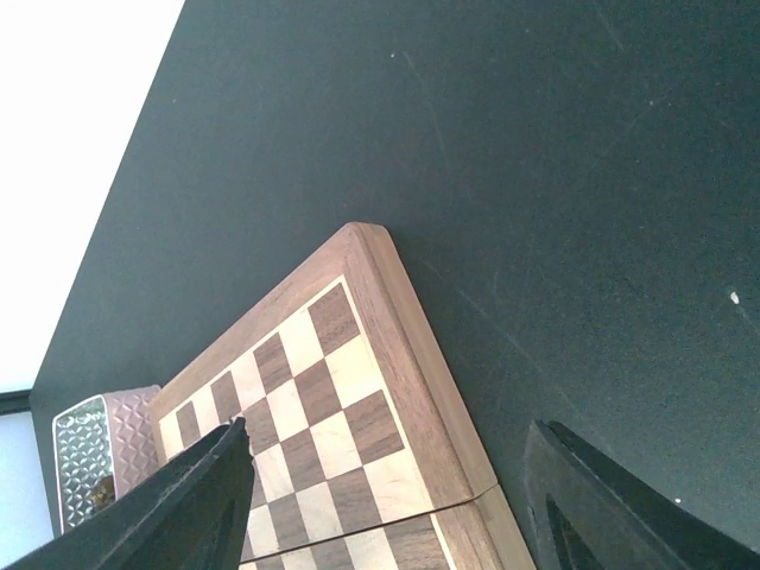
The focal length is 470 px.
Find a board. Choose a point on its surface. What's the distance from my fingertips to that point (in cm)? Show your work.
Where the fingertips would meet: at (388, 448), depth ~ 9.6 cm
Board: at (334, 371), depth ~ 24.7 cm
Forward = object depth - fingertip depth = 24.7 - 9.6 = 15.1 cm
Right of the fingertips ~ -2.5 cm
Down from the fingertips ~ 1.2 cm
Total distance = sqrt(forward**2 + right**2 + down**2) = sqrt(15.1**2 + (-2.5)**2 + 1.2**2) = 15.4 cm
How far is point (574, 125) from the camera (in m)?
0.190
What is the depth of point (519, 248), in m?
0.206
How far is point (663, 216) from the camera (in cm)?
16.9
